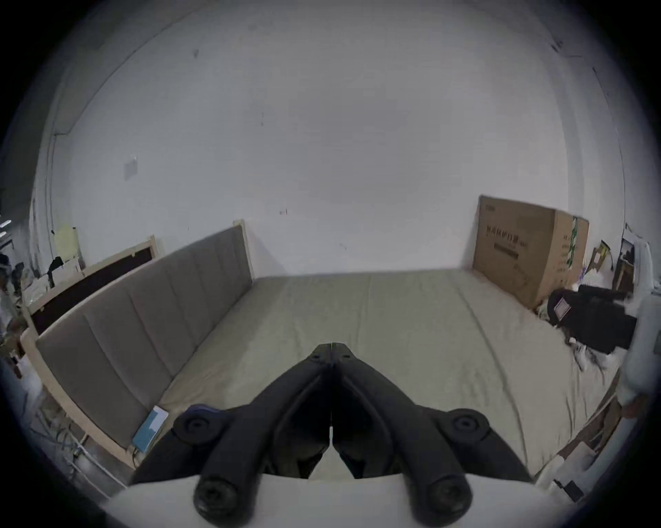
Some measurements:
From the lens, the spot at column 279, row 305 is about 34.5 inches away.
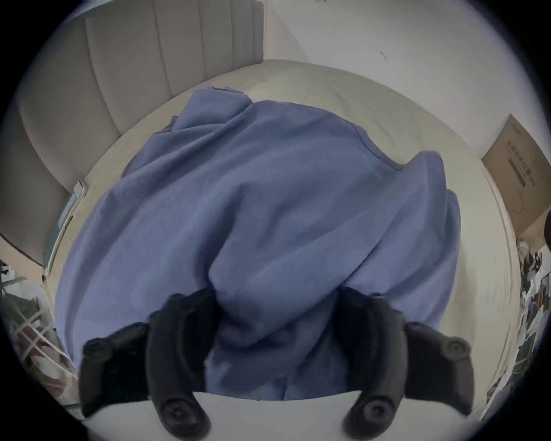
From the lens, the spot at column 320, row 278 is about 4.7 inches away.
